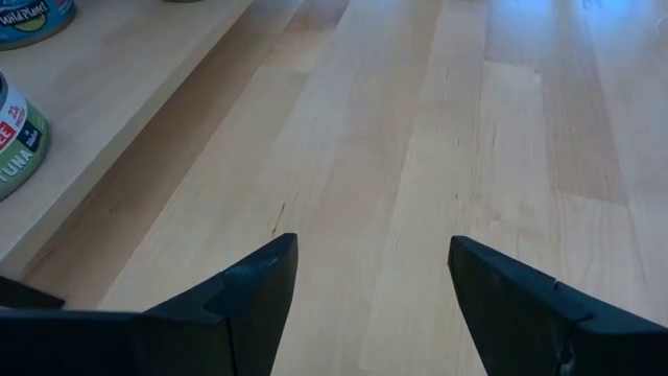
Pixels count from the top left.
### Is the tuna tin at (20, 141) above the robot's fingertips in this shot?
yes

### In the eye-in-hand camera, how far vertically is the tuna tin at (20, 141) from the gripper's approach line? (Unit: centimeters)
up by 2.4

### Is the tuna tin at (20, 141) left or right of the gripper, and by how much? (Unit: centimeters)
left by 16.1

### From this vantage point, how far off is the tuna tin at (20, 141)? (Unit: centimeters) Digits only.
16.0

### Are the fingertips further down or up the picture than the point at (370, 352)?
up

